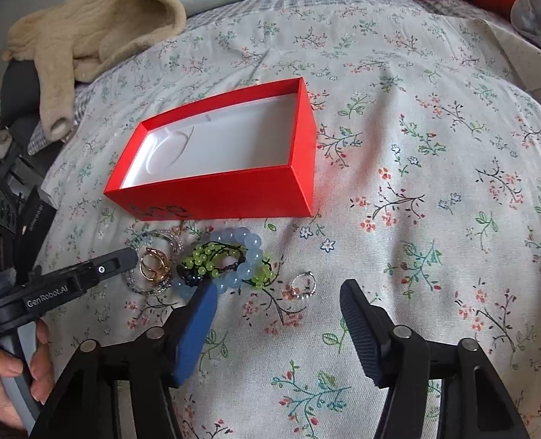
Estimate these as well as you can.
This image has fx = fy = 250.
Relative to the spot at [240, 185], the spot at [119, 246] is further back by 7.9 centimeters.
Of the spot at [188, 167] and the spot at [154, 219], the more distant from the viewpoint is the spot at [154, 219].
Seen from the camera, of the spot at [386, 89] and the spot at [185, 298] the further one is the spot at [386, 89].
